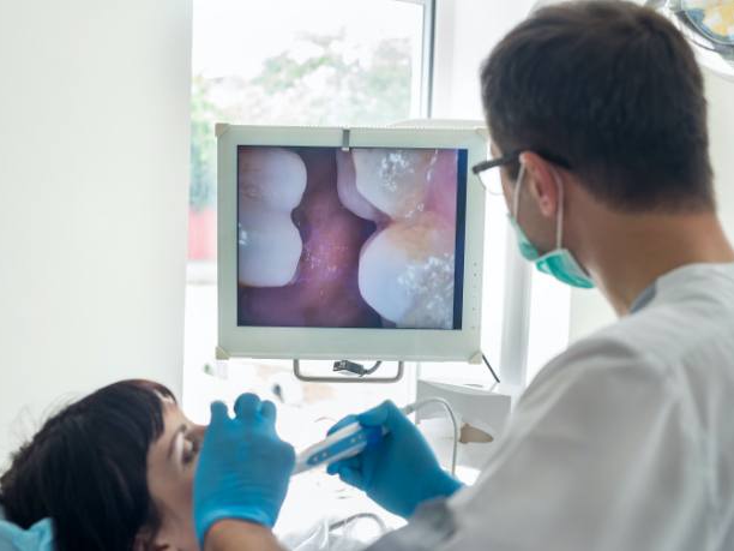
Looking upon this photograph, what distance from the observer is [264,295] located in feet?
5.25

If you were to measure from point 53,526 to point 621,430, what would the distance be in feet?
2.75

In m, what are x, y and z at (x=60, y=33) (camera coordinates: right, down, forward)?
(-0.62, -0.49, 1.67)

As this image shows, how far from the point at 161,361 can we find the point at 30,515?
26.6 inches

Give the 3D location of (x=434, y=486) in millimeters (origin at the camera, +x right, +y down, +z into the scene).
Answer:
(109, 339, 1321)

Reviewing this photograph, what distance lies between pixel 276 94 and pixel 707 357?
1899 millimetres

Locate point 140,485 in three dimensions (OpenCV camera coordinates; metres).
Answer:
(-0.34, 0.31, 1.23)

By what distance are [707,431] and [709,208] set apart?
314 millimetres

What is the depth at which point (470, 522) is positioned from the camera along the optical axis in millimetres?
783

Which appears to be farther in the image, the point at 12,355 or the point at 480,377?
the point at 480,377

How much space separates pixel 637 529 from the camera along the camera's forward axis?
75 centimetres

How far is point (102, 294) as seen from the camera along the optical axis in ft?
5.80

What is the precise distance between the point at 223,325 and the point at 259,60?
105 cm

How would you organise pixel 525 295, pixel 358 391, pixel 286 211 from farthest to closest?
1. pixel 358 391
2. pixel 525 295
3. pixel 286 211

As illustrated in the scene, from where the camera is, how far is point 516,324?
1970mm

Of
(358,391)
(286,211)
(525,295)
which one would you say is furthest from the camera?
(358,391)

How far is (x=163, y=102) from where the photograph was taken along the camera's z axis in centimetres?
180

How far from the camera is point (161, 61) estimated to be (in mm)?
1791

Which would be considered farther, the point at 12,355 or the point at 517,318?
the point at 517,318

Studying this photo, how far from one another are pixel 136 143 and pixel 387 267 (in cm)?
63

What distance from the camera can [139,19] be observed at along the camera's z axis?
1.75 metres

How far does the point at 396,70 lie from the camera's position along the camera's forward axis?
8.07ft
